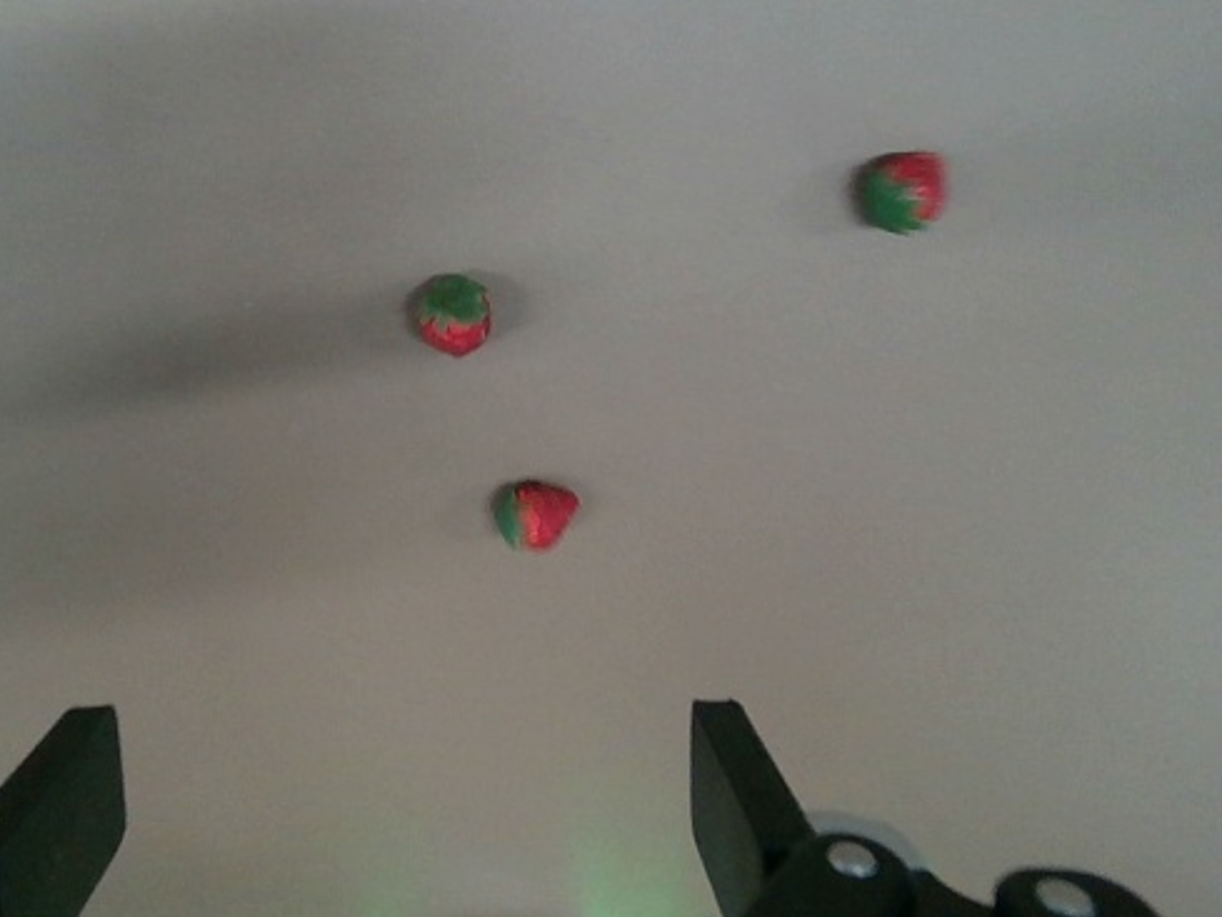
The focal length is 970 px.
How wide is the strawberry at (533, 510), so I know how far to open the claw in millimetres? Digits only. 35
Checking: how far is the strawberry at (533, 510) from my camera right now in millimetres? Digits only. 446
